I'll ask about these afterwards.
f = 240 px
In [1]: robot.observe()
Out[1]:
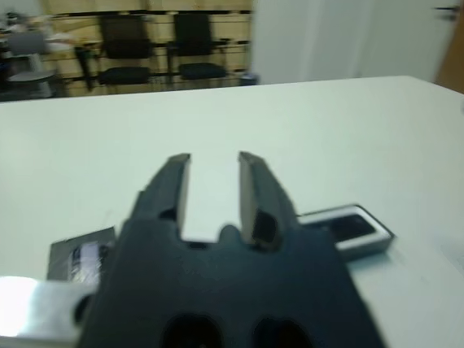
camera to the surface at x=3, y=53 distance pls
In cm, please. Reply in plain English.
In this image, the depth of the surface at x=3, y=53 is roughly 231.1 cm.

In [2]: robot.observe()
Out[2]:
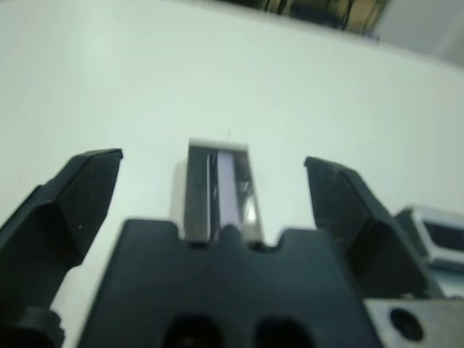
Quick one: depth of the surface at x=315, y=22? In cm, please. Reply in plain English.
The distance from the camera to the surface at x=315, y=22 is 185.9 cm.

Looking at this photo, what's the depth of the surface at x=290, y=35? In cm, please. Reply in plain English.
From where the picture was taken, the surface at x=290, y=35 is about 59.1 cm away.

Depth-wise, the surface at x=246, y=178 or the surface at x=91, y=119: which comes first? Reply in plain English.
Of the surface at x=246, y=178 and the surface at x=91, y=119, nearest the camera position is the surface at x=246, y=178.

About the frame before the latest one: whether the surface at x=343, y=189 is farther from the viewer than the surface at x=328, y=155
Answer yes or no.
No

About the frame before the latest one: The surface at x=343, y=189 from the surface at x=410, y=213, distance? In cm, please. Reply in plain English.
The straight-line distance between the surface at x=343, y=189 and the surface at x=410, y=213 is 7.6 cm.

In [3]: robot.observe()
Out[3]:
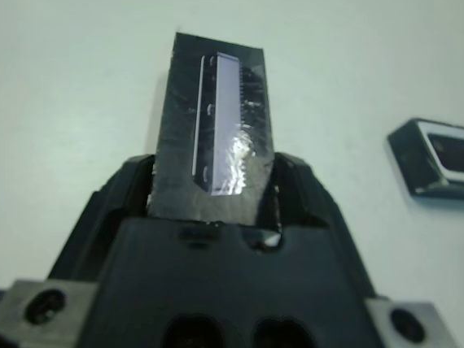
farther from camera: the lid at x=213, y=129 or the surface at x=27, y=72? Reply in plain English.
Seen from the camera, of the lid at x=213, y=129 and the surface at x=27, y=72 the further one is the surface at x=27, y=72.

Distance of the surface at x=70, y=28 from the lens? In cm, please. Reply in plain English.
The z-distance from the camera to the surface at x=70, y=28 is 16.5 cm.

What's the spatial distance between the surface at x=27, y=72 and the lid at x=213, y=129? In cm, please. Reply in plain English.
Going straight from the surface at x=27, y=72 to the lid at x=213, y=129 covers 12.9 cm.

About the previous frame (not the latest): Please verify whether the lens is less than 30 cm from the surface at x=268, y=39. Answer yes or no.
No

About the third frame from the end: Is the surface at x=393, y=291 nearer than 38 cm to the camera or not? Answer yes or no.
Yes

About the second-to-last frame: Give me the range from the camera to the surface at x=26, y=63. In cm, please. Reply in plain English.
Measured from the camera, the surface at x=26, y=63 is 31.3 cm away.

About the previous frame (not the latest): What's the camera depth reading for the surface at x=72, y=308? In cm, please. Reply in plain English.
The z-distance from the camera to the surface at x=72, y=308 is 13.9 cm.

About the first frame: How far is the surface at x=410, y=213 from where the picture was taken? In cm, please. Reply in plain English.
The scene depth at the surface at x=410, y=213 is 29.8 cm.

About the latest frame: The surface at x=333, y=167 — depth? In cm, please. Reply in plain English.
From the lens, the surface at x=333, y=167 is about 16.5 cm away.

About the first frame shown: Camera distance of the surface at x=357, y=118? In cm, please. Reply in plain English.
Looking through the camera, the surface at x=357, y=118 is about 55.0 cm away.

